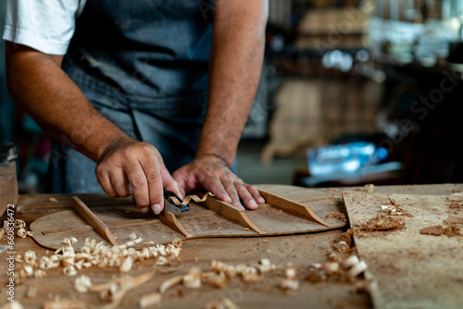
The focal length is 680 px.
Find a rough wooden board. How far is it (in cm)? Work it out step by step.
Location: (189, 221)
Edge pixels: (31, 227), (342, 210)
Apparent size = √((342 - 31)² + (227 - 210)²) = 311 px
Real size ≈ 48.0 cm
Depth = focal length · real size / apparent size = 680 · 48.0 / 311 = 105.0 cm
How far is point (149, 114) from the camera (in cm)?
143.8
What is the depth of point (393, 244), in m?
0.936
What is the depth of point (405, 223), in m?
1.000
